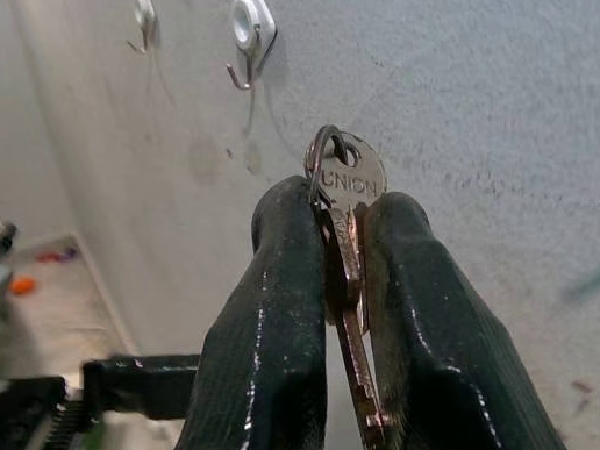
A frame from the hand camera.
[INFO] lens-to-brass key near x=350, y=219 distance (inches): 4
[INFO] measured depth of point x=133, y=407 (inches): 7
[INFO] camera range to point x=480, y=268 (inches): 8
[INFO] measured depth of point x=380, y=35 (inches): 8
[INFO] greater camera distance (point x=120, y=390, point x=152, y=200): point x=152, y=200
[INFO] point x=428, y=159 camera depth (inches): 8
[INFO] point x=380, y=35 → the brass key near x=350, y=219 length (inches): 6
